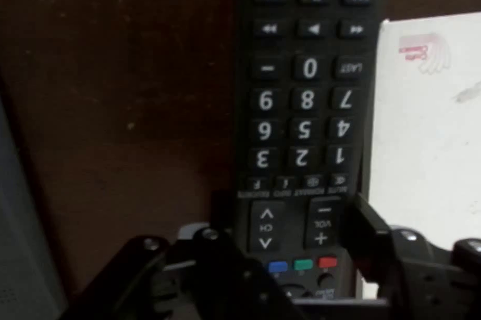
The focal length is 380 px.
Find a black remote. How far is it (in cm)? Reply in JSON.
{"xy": [309, 20], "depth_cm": 12.1}
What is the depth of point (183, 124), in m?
0.182
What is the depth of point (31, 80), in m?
0.166
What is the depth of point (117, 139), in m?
0.181
